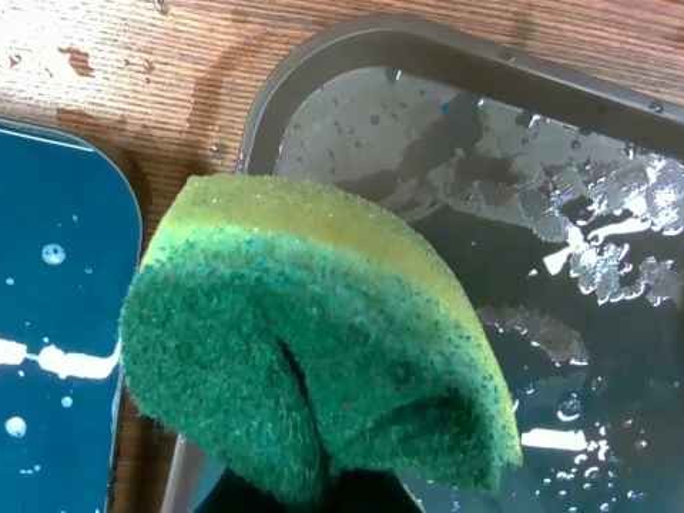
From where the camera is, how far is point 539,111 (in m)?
0.172

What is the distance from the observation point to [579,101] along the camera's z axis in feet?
0.539

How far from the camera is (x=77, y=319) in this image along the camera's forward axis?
17.0 centimetres

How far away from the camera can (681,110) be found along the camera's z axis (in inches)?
6.57

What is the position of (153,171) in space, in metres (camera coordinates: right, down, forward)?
(-0.068, -0.030, 0.161)

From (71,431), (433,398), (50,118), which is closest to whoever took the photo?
(433,398)

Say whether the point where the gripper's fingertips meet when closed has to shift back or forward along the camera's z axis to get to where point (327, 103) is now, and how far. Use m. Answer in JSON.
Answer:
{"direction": "forward", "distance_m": 0.066}

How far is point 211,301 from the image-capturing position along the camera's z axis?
6.3cm

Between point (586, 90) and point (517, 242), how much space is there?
6.0 cm

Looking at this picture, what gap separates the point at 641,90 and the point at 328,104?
0.391ft

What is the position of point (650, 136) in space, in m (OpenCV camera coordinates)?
(0.114, -0.045, 0.177)

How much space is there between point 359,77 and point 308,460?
0.129m

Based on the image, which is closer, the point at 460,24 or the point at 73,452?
the point at 460,24

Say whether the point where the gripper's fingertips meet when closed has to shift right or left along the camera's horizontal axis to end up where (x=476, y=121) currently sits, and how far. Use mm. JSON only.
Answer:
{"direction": "right", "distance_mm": 55}

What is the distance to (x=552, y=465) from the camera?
0.232 meters

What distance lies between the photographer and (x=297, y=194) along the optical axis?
0.248 feet

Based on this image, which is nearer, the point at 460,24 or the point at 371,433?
the point at 371,433

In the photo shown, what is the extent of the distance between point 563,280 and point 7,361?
22.7 centimetres

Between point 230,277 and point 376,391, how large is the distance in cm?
2.7

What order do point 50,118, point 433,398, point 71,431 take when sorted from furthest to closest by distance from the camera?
point 71,431, point 50,118, point 433,398

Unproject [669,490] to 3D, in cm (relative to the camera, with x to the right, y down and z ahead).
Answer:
(17.0, 12.2, 24.9)

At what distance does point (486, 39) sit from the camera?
0.492ft

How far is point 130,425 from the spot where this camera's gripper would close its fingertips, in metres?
0.135

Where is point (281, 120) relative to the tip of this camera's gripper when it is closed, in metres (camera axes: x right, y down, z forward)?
(-0.014, -0.080, 0.061)

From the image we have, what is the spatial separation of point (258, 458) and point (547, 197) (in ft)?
0.516

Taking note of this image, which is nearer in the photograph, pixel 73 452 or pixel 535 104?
pixel 535 104

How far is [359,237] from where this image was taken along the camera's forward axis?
70mm
